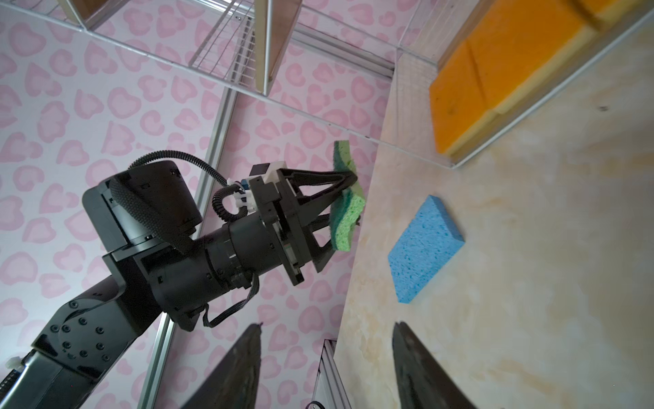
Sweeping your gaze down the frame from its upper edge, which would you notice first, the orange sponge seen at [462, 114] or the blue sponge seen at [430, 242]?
the orange sponge
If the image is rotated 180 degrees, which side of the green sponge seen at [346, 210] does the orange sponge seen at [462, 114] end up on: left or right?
left
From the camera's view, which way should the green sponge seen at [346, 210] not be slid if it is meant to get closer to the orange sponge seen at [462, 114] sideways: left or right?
left
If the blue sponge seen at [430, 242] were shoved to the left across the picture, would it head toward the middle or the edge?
the middle
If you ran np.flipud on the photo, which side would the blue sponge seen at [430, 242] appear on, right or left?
right
